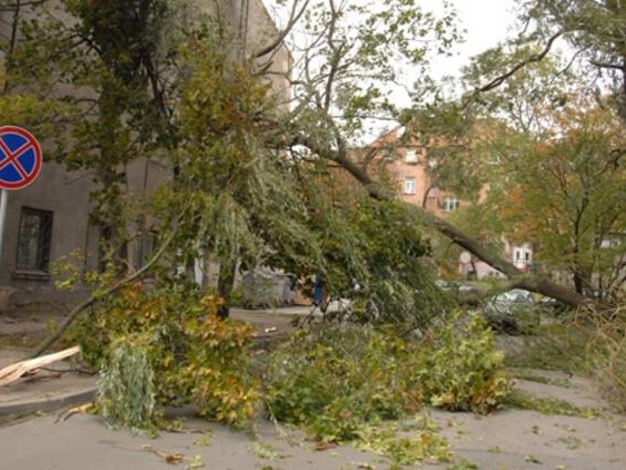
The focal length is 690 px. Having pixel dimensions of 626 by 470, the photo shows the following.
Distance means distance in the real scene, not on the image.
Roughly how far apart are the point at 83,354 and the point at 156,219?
2238mm

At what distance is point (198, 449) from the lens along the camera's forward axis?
614cm

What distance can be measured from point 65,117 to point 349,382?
742 centimetres

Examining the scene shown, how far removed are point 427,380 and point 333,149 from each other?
498 centimetres

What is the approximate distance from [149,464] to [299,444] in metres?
1.55

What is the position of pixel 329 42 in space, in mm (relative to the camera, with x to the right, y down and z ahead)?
(391, -4488, 16136)

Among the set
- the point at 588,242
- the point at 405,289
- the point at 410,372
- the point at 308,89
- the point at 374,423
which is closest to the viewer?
the point at 374,423

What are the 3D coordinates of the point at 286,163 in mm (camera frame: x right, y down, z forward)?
(-392, -1054, 10151)

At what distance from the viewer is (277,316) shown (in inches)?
809

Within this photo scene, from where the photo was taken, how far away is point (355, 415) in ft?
24.0

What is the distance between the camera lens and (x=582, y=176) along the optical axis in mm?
20575

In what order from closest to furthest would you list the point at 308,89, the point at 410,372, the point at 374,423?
the point at 374,423
the point at 410,372
the point at 308,89

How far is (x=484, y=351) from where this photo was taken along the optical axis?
8661mm

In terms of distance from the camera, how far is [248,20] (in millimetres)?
19462

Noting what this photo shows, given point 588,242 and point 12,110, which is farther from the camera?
point 588,242

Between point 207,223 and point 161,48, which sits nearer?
point 207,223

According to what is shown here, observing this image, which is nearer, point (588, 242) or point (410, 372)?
point (410, 372)

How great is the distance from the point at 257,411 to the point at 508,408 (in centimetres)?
369

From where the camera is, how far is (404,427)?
7419mm

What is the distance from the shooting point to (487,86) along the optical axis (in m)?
16.4

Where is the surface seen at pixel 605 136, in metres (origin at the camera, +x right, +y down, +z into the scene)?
(8.95, -3.01, 20.93)

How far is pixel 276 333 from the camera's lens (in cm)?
1258

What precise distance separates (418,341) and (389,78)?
7.66m
